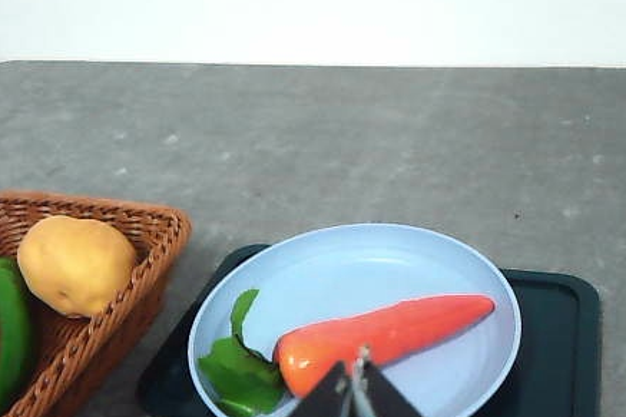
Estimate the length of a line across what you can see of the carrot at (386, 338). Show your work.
True size ≈ 3.0 cm
Opposite edges: (375, 309), (394, 359)
Apparent size = √((394 - 375)² + (359 - 309)²) = 53 px
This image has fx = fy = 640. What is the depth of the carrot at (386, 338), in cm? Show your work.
Distance from the camera = focal length × true size / apparent size = 640 × 3.0 / 53 = 36.2 cm
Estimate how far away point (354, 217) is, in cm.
52.4
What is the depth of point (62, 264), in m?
0.40
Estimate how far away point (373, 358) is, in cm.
36.6
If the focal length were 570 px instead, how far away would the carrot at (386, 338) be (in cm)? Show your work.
Distance from the camera = focal length × true size / apparent size = 570 × 3.0 / 53 = 32.3 cm
